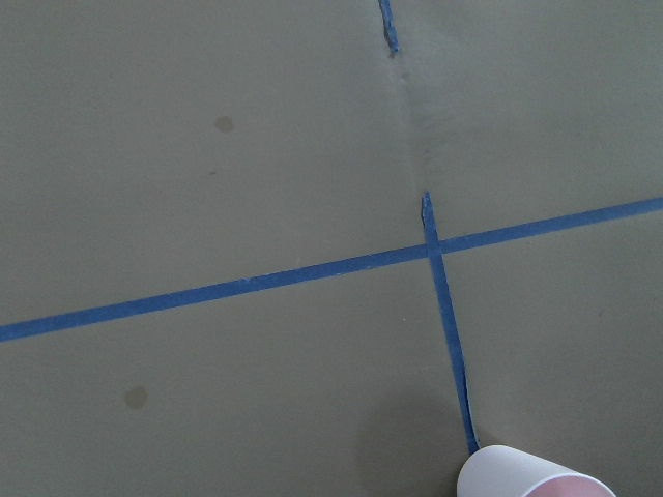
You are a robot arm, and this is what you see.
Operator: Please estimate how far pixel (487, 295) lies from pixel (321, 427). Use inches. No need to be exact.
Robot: Just about 6 in.
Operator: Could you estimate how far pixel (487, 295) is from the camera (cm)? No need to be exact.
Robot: 34 cm from the camera.
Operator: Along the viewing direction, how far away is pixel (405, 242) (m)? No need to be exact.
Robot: About 0.34 m.
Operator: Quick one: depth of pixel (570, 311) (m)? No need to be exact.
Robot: I'd estimate 0.35 m.
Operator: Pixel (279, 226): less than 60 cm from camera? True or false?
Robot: True
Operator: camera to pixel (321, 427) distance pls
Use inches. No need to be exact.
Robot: I'd say 12 in.
